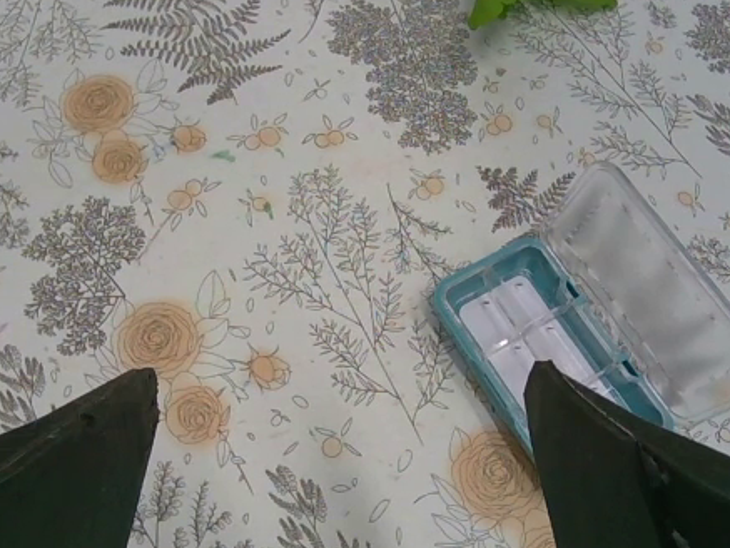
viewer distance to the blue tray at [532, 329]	32.2 cm
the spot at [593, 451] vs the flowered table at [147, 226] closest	The spot at [593, 451]
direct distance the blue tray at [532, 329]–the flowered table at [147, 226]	20.1 cm
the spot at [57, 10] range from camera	39.1 cm
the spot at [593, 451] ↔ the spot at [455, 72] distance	31.8 cm
